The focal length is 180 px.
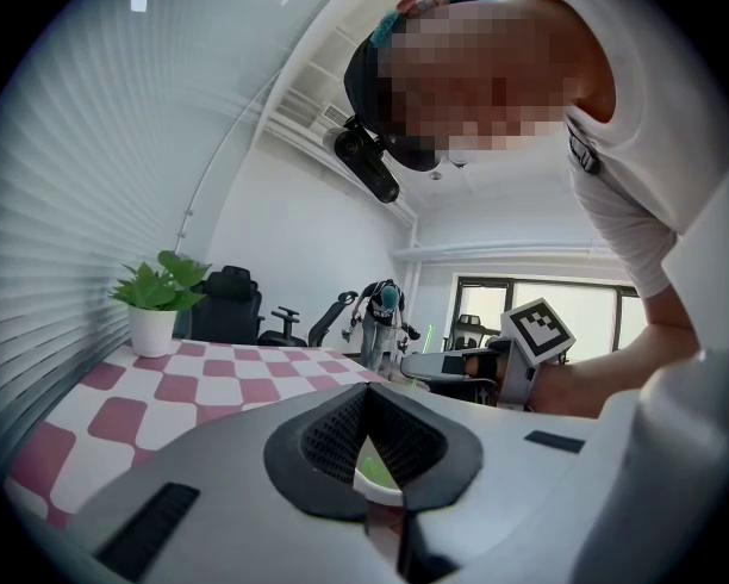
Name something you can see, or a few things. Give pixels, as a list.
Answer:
- potted plant [155,306]

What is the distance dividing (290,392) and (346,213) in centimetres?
283.0

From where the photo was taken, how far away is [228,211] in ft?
5.42

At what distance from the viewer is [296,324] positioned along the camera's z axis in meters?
2.30

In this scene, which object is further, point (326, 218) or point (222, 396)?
point (326, 218)

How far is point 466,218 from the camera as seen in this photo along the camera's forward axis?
109.43 inches

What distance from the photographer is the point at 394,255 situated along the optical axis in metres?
3.39

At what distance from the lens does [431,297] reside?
3.17 m

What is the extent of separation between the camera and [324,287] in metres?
2.56

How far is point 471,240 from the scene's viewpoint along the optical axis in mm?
2663

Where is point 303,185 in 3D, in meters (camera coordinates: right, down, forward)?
(-0.859, -1.490, 2.233)

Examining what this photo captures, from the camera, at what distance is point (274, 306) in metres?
2.10

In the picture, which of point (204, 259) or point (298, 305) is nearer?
point (204, 259)

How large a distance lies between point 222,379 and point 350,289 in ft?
8.57

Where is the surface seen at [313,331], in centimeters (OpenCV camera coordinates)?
(-50.8, 40.0, 174.0)

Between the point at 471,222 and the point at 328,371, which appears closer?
the point at 328,371

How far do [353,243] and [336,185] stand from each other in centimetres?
97.5

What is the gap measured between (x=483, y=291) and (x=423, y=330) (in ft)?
4.11
